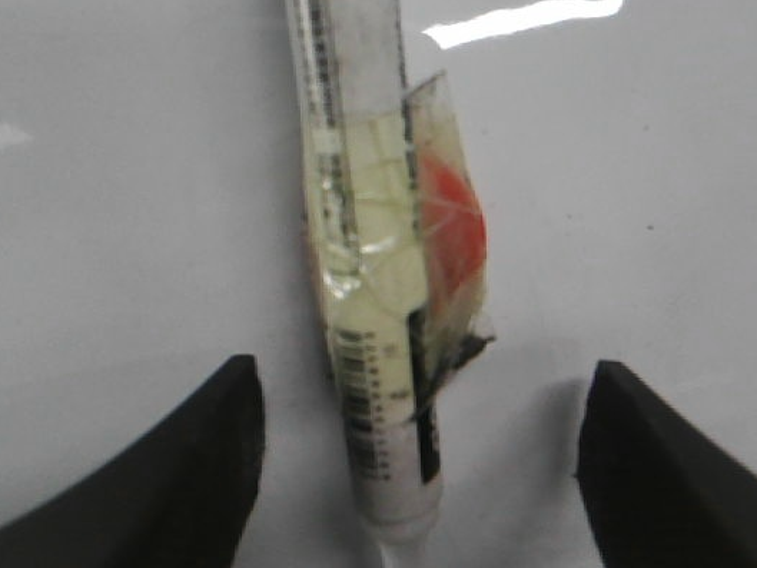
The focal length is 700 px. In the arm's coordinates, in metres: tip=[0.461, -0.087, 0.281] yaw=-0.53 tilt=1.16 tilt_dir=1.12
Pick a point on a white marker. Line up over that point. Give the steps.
White marker: pixel (361, 222)
Where the gripper would land: (423, 407)
Offset right in the picture ≈ -0.005 m
Offset up in the picture ≈ 0.008 m
Picture right, in the arm's axes = (cos(yaw), sin(yaw)) = (cos(-0.53), sin(-0.53)) = (0.863, -0.506)
Picture up, in the arm's axes = (-sin(yaw), cos(yaw)) = (0.506, 0.863)
Move = offset right * picture right + offset up * picture up = -0.005 * (0.863, -0.506) + 0.008 * (0.506, 0.863) = (0.000, 0.009) m
Target = tip + move = (0.461, -0.087) + (0.000, 0.009) = (0.461, -0.078) m
Distance to move = sqrt(0.000^2 + 0.009^2) = 0.009 m
Lined up already (within 0.02 m)? 0.009 < 0.02, so yes
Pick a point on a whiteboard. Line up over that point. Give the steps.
Whiteboard: pixel (711, 179)
Where the gripper would land: (423, 407)
Offset right in the picture ≈ 0.053 m
Offset up in the picture ≈ 0.034 m
Picture right, in the arm's axes = (cos(yaw), sin(yaw)) = (cos(-0.53), sin(-0.53)) = (0.863, -0.506)
Picture up, in the arm's axes = (-sin(yaw), cos(yaw)) = (0.506, 0.863)
Move = offset right * picture right + offset up * picture up = 0.053 * (0.863, -0.506) + 0.034 * (0.506, 0.863) = (0.063, 0.003) m
Target = tip + move = (0.461, -0.087) + (0.063, 0.003) = (0.524, -0.084) m
Distance to move = sqrt(0.063^2 + 0.003^2) = 0.063 m
Lined up already (within 0.02 m)? 0.063 >= 0.02, so no
